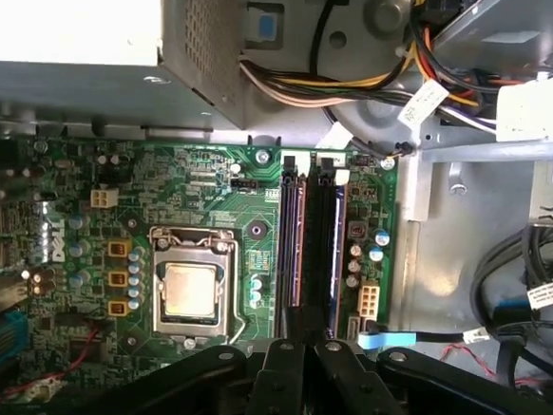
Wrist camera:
(1) What's the distance from my viewpoint to the point at (x=85, y=260)?
Solution: Somewhere near 22.8 cm.
(2) How far from the camera would you say the point at (x=537, y=299) is?
Solution: The point at (x=537, y=299) sits about 20.4 cm away.
(3) So which is further, the point at (x=53, y=397) or the point at (x=427, y=80)?
Solution: Looks like the point at (x=53, y=397).
(4) Work out how far the point at (x=440, y=380) is from the camera's viewpoint.
Solution: Close to 9.5 cm.
(5) How far is the point at (x=486, y=184) from where the picture was taken?
Solution: Estimated at 23.5 cm.
(6) What's the z-distance of the point at (x=98, y=238) from the camera?
Solution: Estimated at 22.7 cm.
(7) Distance between the point at (x=440, y=380) and the point at (x=537, y=299) please
Solution: Approximately 14.8 cm.
